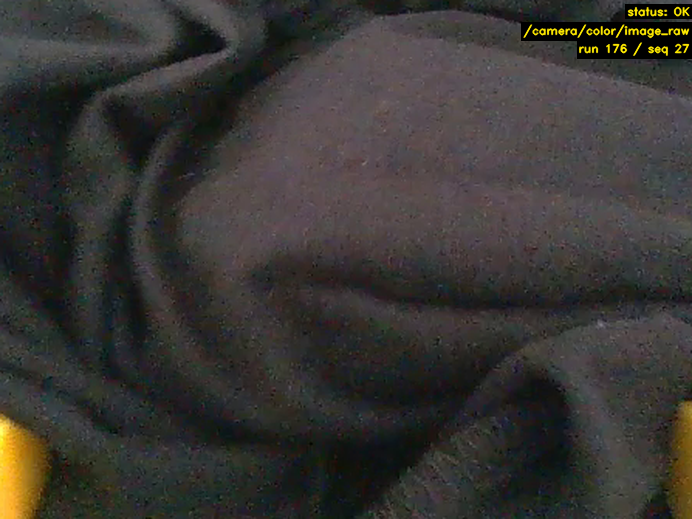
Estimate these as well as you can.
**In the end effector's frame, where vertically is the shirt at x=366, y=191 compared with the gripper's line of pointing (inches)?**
Jog 1.3 inches up.

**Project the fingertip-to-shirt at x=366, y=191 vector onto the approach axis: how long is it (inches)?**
Still 0.7 inches.

